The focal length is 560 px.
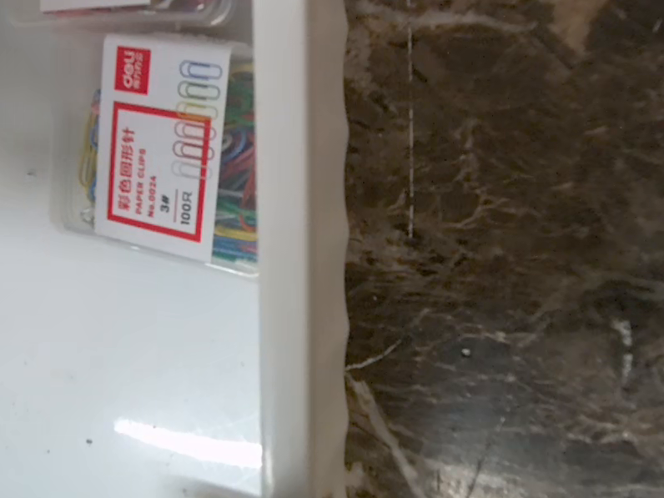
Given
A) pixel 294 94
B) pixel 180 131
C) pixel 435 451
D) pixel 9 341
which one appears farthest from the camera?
pixel 9 341

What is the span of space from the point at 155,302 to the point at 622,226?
0.412ft

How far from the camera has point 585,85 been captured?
0.427 feet

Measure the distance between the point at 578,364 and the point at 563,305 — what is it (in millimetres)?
13

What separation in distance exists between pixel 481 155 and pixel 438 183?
0.01 meters

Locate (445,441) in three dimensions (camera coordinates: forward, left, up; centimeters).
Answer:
(15.3, -2.9, -4.7)

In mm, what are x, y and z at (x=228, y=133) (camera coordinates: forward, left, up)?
(128, 24, 25)

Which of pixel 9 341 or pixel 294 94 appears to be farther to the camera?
pixel 9 341

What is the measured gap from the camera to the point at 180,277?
164mm

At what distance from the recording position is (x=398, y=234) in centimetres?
14.8

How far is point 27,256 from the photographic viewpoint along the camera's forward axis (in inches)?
7.09

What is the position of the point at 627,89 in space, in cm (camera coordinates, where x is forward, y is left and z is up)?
(12.8, -6.4, 3.3)

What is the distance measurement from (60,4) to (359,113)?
8.2 centimetres

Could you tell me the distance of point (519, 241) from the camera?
13.9 centimetres

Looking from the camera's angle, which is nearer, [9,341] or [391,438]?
[391,438]

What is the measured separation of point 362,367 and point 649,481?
70 millimetres

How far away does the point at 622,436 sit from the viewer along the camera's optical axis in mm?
139

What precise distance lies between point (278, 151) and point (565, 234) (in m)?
0.09

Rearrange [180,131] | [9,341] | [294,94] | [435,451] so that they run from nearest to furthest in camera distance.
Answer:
[294,94], [180,131], [435,451], [9,341]

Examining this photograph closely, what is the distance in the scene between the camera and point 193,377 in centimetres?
16.7

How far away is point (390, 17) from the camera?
0.14 m

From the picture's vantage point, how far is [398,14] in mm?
140

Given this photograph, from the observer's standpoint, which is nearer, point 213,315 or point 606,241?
point 606,241
